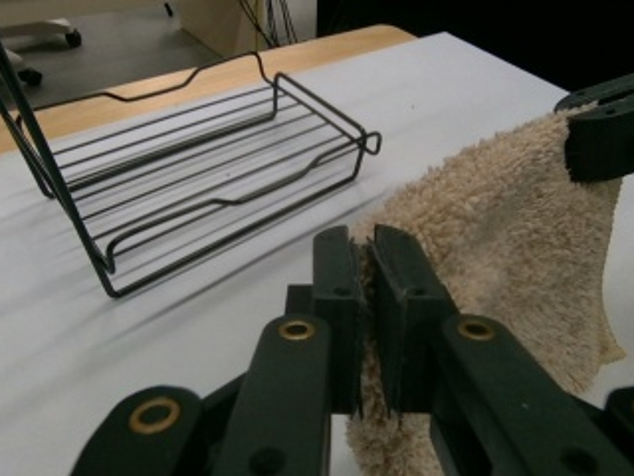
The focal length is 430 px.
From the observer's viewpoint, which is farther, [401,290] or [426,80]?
[426,80]

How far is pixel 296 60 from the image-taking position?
525 millimetres

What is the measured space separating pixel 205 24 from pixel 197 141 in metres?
1.681

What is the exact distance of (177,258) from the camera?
27.0 cm

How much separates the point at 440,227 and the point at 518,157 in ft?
0.128

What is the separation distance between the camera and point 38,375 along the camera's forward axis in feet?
0.690

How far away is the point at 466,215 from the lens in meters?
0.116

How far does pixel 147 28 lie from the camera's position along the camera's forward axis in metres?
1.889

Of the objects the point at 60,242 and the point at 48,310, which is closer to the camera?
the point at 48,310

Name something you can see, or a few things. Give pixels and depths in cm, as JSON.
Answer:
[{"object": "towel", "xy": [502, 238], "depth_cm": 13.3}]

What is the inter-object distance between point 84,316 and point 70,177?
0.417 ft

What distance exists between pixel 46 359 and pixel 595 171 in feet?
0.833

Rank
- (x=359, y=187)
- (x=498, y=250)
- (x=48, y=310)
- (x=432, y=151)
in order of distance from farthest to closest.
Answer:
(x=432, y=151) > (x=359, y=187) > (x=48, y=310) > (x=498, y=250)

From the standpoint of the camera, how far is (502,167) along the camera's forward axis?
0.122 metres

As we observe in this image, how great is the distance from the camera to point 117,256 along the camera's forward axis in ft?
0.873

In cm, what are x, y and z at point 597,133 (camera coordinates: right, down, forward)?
(8.7, -3.2, 13.2)

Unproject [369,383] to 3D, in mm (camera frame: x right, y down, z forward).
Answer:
(11, 30, 90)

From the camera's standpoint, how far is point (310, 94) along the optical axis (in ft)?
1.273
